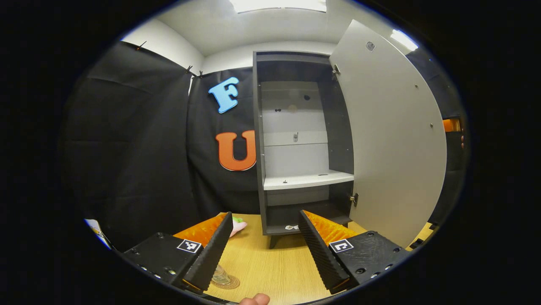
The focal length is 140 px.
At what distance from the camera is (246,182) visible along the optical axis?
0.87m

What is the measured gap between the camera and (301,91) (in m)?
0.70

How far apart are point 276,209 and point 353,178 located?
0.39m

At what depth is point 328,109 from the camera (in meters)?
0.62

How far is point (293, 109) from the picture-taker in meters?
0.70

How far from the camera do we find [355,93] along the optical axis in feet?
1.19

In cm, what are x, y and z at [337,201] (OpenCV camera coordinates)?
(32.2, 25.3, 54.8)

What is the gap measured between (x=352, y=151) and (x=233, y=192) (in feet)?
2.52

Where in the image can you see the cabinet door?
(388, 136)

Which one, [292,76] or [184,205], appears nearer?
[292,76]

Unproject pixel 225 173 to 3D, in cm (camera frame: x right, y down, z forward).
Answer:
(-30.3, 15.3, 88.9)

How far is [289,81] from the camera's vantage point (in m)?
0.68

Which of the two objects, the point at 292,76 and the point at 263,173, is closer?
the point at 263,173

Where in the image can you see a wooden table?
(270, 267)

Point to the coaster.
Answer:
(232, 284)

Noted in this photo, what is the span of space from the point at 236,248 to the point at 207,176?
60.4 cm

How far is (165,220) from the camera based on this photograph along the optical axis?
585 millimetres

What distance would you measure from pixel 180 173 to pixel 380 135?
1067mm

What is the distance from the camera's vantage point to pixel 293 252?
1.310 feet

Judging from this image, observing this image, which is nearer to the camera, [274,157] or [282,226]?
[282,226]
